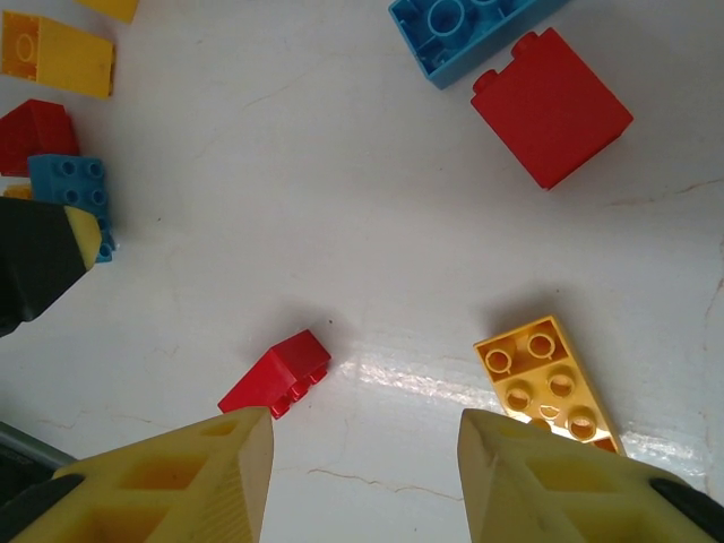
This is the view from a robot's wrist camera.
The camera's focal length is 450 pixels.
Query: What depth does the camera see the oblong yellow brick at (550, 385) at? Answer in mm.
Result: 158 mm.
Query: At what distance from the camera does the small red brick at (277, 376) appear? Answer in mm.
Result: 196 mm.
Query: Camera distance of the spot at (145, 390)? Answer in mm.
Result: 282 mm.
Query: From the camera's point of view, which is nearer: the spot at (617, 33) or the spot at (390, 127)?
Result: The spot at (617, 33).
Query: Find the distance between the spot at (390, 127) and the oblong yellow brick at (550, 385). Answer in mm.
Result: 122 mm.
